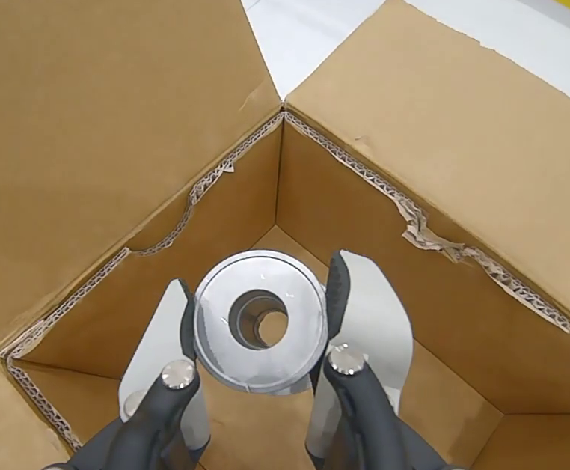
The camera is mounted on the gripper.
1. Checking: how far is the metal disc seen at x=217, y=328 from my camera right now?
10.6 cm
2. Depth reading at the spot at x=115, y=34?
17.6 cm
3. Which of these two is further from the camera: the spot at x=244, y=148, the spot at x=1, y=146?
the spot at x=244, y=148
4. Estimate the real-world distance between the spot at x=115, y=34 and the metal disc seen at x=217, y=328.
15.6 cm
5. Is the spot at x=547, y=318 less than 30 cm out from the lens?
yep
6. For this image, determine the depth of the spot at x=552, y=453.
23.8 cm
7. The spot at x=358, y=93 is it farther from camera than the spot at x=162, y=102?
yep
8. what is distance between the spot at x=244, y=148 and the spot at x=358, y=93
8.8 cm
